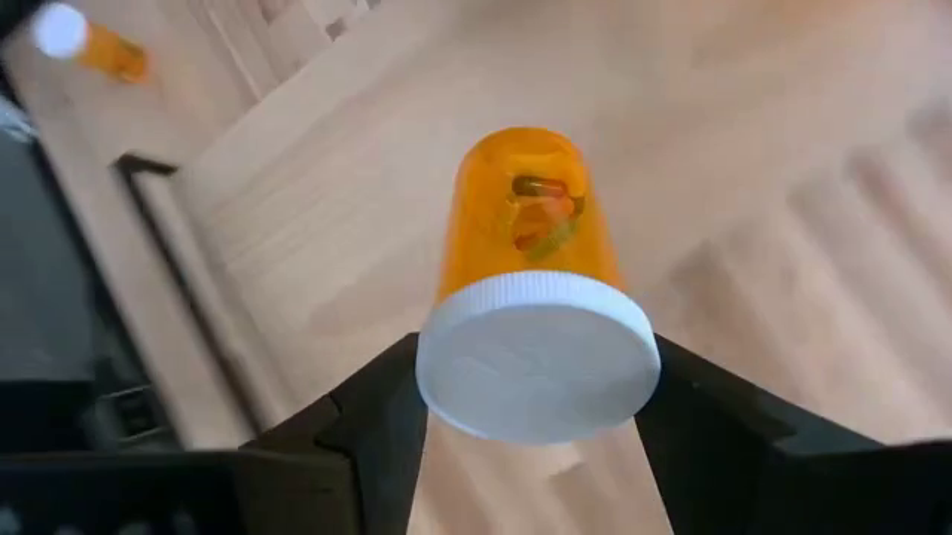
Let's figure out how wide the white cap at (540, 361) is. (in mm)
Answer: 42mm
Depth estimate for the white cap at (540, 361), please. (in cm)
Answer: 8.3cm
